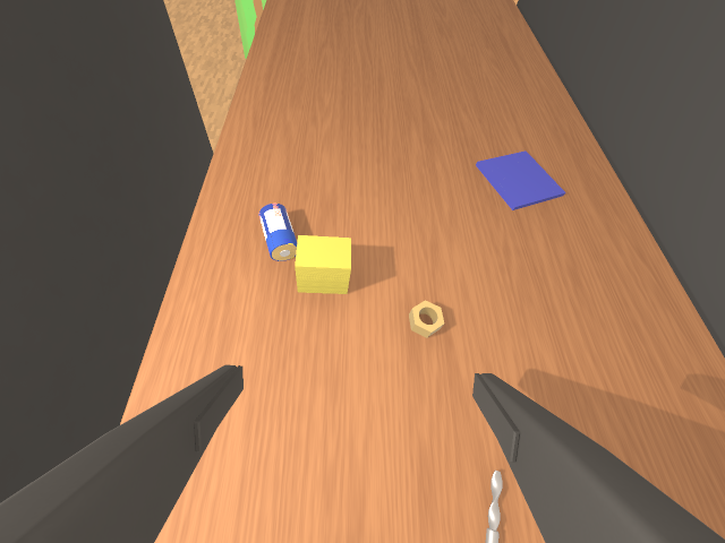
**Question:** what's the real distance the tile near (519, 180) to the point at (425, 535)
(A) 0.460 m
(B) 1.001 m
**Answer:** A

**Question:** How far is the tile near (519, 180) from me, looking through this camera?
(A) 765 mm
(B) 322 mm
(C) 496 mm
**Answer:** C

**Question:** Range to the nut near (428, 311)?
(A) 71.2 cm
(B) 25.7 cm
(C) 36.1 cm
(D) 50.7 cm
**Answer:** C

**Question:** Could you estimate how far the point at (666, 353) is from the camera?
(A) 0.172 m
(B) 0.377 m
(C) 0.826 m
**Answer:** B

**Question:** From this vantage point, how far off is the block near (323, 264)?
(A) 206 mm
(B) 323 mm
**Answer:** B

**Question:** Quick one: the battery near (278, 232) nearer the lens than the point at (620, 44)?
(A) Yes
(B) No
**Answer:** A

